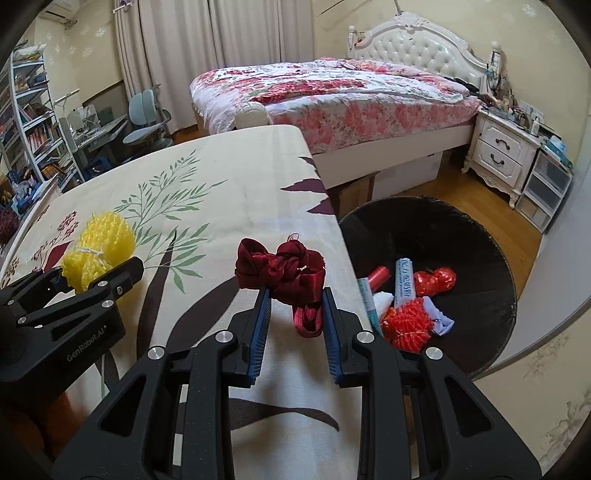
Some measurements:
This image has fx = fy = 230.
For this image, determine the depth of the red ribbon @ (284, 268).
A) 223 mm B) 113 mm C) 57 mm D) 441 mm
B) 113 mm
So how far is the surface at (259, 160) from the surface at (316, 326)?
A) 423 mm B) 731 mm C) 245 mm D) 1262 mm
C) 245 mm
So how far is the bin @ (462, 236) from the red ribbon @ (284, 268)?
A) 325 mm B) 547 mm
A) 325 mm
How far back from the bin @ (462, 236) is the surface at (271, 106) along the optical axis?
A) 1561 mm B) 305 mm C) 905 mm D) 525 mm
B) 305 mm
How far off is the surface at (203, 100) from whoever took this picture?
A) 3549 mm B) 1818 mm C) 931 mm D) 6927 mm
C) 931 mm
